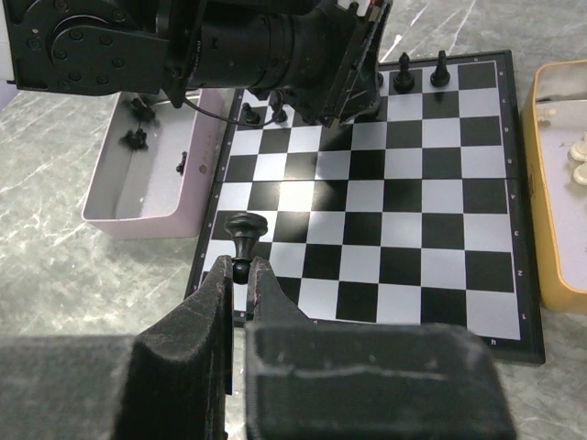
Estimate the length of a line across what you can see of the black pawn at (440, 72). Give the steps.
Physical size: about 3.1 cm
Edge pixels: (440, 51), (440, 86)
Size in pixels = 86 - 51 = 35 px
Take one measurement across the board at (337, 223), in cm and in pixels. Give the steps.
Physical size: about 28.2 cm
Edge pixels: (200, 237), (528, 206)
Size in pixels = sqrt((528 - 200)^2 + (237 - 206)^2) = 329 px
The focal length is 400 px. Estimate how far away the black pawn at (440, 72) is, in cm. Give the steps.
Depth = focal length * physical size / size in pixels = 400 * 3.1 / 35 = 35.4 cm
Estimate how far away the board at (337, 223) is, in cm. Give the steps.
Depth = focal length * physical size / size in pixels = 400 * 28.2 / 329 = 34.3 cm
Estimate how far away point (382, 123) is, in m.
0.38
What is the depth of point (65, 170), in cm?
52.4
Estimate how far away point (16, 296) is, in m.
0.46
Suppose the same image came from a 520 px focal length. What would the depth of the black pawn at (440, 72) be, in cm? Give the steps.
Depth = focal length * physical size / size in pixels = 520 * 3.1 / 35 = 46.1 cm
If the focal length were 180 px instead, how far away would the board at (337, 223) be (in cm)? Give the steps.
Depth = focal length * physical size / size in pixels = 180 * 28.2 / 329 = 15.4 cm
